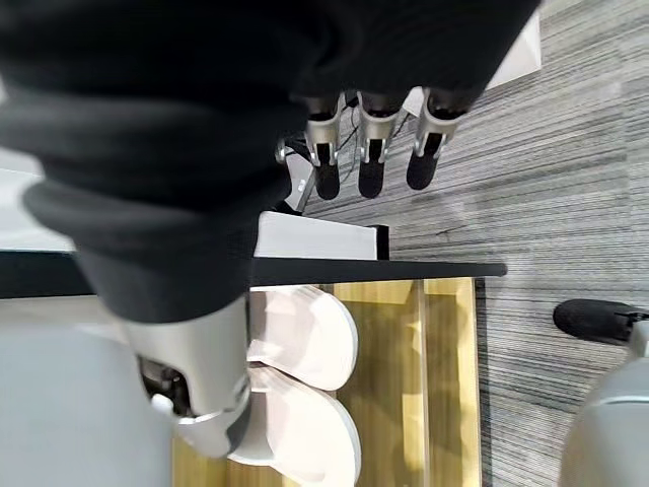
nearer to lens (the point at (572, 203) / the point at (255, 460)) = the point at (255, 460)
the point at (253, 446) distance from the point at (333, 97) = 341 millimeters
measured depth of the point at (464, 344) = 566 millimeters
viewer distance to the point at (546, 323) = 562 millimeters
measured depth of the point at (253, 446) = 331 millimeters
lens-to-point at (333, 97) distance = 106 millimeters
